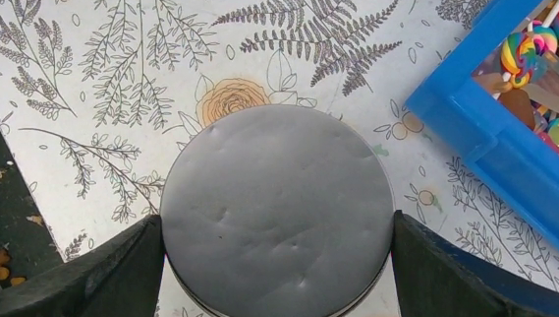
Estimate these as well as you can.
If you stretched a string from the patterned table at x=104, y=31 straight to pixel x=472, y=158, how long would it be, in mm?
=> ~208 mm
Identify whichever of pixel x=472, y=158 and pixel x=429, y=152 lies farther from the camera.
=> Pixel x=429, y=152 sits farther back.
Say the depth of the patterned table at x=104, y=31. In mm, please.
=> I'd estimate 242 mm.
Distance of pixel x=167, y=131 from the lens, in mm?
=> Roughly 229 mm.
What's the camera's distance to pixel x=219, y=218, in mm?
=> Maybe 146 mm.
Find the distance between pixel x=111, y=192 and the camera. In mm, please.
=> The depth is 219 mm.
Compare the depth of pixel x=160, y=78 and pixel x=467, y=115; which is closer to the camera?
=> Pixel x=467, y=115, it seems.
